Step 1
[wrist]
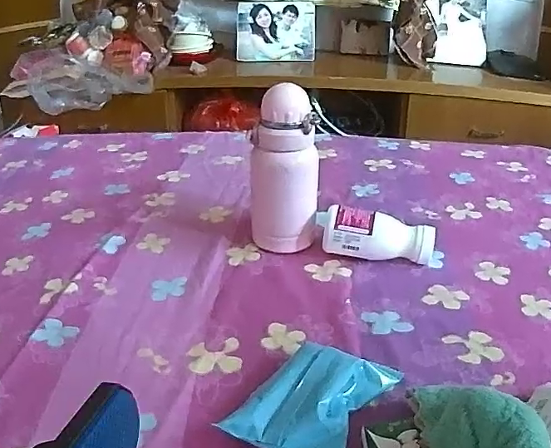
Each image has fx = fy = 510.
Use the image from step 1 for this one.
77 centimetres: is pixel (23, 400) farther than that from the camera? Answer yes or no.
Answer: No
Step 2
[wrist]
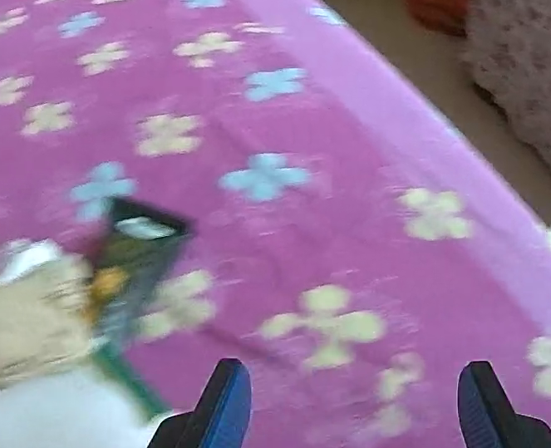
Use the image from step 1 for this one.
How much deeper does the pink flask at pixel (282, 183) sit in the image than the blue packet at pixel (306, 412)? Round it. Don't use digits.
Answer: Eighteen centimetres
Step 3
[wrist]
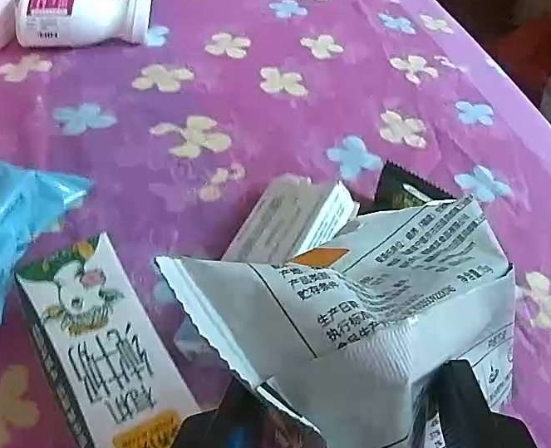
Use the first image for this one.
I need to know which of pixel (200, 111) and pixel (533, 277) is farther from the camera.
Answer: Pixel (200, 111)
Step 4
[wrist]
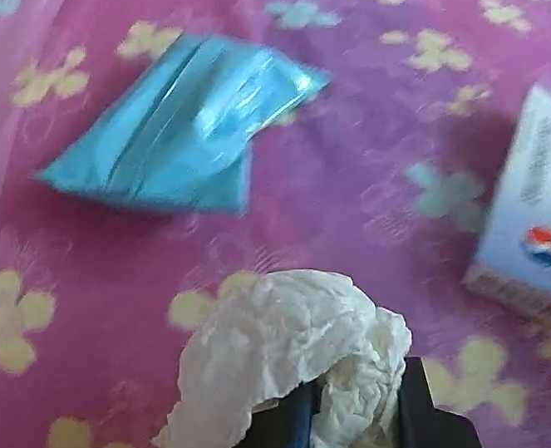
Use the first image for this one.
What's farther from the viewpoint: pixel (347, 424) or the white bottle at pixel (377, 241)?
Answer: The white bottle at pixel (377, 241)
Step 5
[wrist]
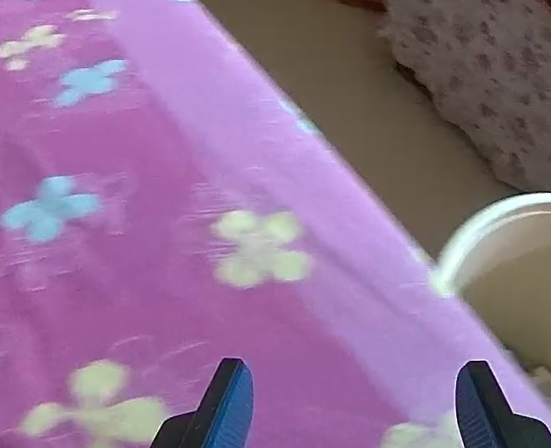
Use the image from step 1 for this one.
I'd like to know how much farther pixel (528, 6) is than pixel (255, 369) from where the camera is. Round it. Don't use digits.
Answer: One hundred seventeen centimetres
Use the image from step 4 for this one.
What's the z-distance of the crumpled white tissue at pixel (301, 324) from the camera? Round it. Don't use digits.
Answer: Eleven centimetres
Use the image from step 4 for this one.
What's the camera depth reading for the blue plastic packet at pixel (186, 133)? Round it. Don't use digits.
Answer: Nineteen centimetres
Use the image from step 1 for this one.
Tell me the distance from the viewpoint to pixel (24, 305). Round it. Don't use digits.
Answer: Forty-six centimetres
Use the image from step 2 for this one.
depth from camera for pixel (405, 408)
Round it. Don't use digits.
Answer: Twenty centimetres
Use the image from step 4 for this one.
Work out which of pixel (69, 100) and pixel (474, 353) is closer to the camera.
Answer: Pixel (474, 353)
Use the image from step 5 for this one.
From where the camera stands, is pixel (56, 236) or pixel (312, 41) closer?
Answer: Pixel (56, 236)
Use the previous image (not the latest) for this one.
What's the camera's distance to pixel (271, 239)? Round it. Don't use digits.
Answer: Twenty centimetres
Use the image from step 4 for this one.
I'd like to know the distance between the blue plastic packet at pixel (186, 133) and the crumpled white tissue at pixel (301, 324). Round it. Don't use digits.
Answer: Ten centimetres
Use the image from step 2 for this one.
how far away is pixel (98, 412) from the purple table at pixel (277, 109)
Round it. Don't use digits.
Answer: Twenty-three centimetres
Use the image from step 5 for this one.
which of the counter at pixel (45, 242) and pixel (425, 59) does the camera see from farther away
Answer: Pixel (425, 59)
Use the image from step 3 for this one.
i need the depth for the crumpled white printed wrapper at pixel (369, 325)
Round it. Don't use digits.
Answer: Ten centimetres
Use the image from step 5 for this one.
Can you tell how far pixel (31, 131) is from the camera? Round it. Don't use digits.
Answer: Twenty-four centimetres
